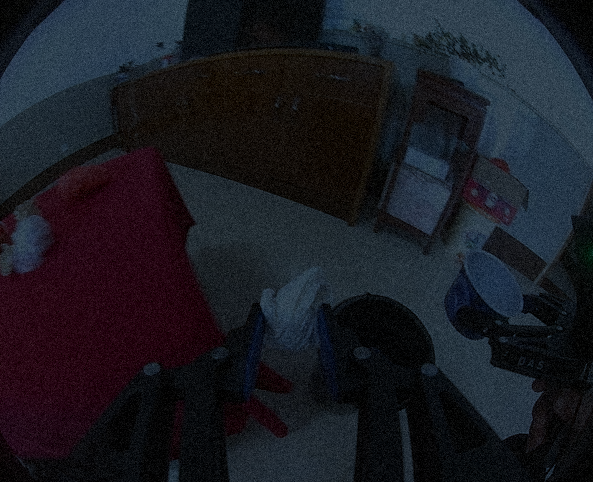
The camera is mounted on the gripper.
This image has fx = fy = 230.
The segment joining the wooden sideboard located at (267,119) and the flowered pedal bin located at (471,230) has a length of 115.3 cm.
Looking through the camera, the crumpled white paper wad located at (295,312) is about 11.6 cm away.
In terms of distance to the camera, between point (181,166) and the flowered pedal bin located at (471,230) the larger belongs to point (181,166).
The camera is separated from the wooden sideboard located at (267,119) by 95.3 cm.
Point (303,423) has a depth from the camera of 44.6 cm.
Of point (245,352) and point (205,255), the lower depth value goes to point (245,352).
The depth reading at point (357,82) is 66.8 cm.
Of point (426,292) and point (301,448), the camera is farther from point (426,292).
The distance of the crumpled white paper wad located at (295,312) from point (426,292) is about 89.7 cm.
